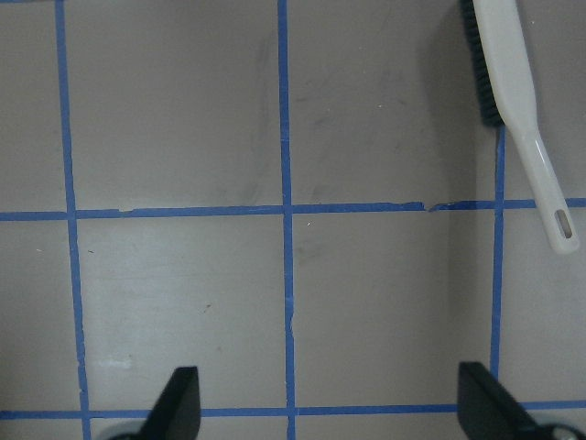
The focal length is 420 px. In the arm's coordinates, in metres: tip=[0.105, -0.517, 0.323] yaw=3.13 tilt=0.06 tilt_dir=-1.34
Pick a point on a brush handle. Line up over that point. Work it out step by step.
Brush handle: at (497, 16)
Where the gripper would land: (311, 261)
Error right in the picture ~ 0.181 m
Error up in the picture ~ 0.244 m
Picture right, in the arm's axes = (cos(yaw), sin(yaw)) = (cos(3.13), sin(3.13)) = (-1.000, 0.012)
Picture up, in the arm's axes = (-sin(yaw), cos(yaw)) = (-0.012, -1.000)
Move = error right * picture right + error up * picture up = 0.181 * (-1.000, 0.012) + 0.244 * (-0.012, -1.000) = (-0.184, -0.242) m
Target = tip + move = (0.105, -0.517) + (-0.184, -0.242) = (-0.079, -0.759) m
Distance to move = sqrt((-0.184)**2 + (-0.242)**2) = 0.304 m
Lined up before moving (within 0.02 m)? 0.304 >= 0.02, so no
